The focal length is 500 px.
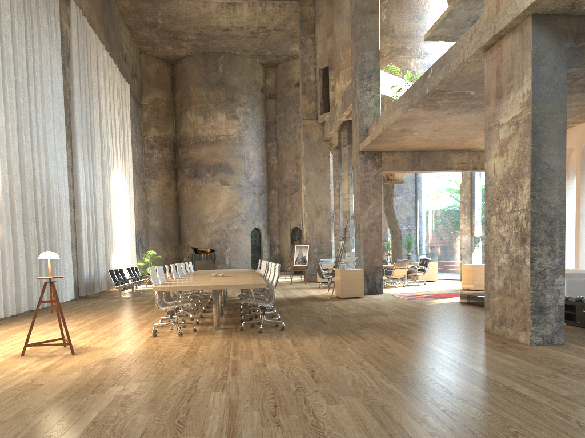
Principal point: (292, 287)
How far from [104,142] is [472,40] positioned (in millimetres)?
13797

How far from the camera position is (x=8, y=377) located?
16.7 ft

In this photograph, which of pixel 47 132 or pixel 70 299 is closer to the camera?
pixel 47 132

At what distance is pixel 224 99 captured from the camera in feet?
85.2

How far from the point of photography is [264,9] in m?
21.4

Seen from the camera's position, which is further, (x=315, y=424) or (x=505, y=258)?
(x=505, y=258)

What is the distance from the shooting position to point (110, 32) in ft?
64.2

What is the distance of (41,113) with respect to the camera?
39.2ft

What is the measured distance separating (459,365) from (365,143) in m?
8.79

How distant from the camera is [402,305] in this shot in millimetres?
10684

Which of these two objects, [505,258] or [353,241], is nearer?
[505,258]

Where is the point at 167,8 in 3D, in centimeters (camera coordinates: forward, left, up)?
(2107, 526, 1168)

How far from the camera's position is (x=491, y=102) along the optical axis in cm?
673

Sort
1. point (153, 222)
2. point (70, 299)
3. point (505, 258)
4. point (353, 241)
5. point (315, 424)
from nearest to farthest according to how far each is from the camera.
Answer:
point (315, 424) < point (505, 258) < point (70, 299) < point (153, 222) < point (353, 241)

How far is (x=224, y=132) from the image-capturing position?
2606 cm

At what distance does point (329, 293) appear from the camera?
47.4 feet

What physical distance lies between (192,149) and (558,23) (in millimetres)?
22629

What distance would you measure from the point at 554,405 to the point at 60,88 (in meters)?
13.8

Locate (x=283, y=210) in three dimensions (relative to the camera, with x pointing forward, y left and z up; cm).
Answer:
(2806, 53, 426)

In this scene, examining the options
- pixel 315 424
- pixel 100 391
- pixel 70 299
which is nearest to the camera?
pixel 315 424

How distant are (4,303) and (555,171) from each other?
31.6 ft

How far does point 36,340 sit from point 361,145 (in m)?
9.16

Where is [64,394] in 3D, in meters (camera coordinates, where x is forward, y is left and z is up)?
(4.37, 1.98, -0.94)
